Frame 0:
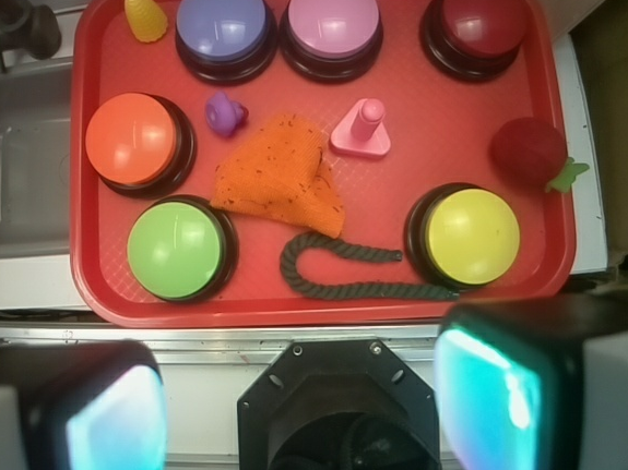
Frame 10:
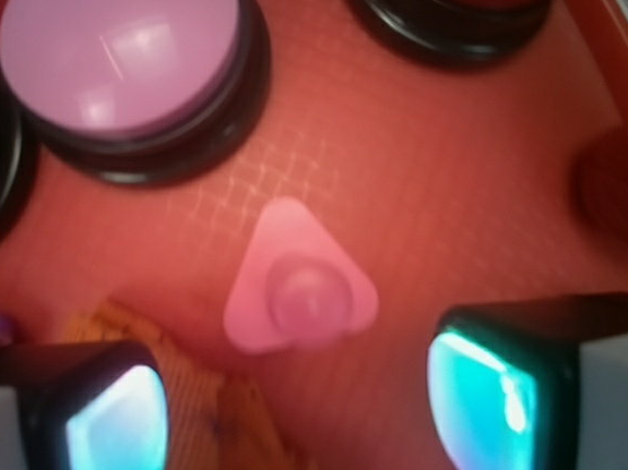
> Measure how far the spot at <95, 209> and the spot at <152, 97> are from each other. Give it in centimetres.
5.0
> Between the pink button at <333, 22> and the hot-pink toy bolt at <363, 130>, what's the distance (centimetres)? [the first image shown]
9.1
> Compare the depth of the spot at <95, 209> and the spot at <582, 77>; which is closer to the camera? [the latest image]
spot at <95, 209>
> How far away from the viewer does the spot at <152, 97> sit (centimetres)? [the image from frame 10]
9.5
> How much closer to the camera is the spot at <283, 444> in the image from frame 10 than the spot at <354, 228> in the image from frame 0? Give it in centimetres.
17.7
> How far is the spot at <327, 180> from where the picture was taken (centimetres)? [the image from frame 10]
13.0
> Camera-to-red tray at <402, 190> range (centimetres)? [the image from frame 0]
30.2
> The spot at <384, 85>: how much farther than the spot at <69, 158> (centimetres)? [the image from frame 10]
2.8
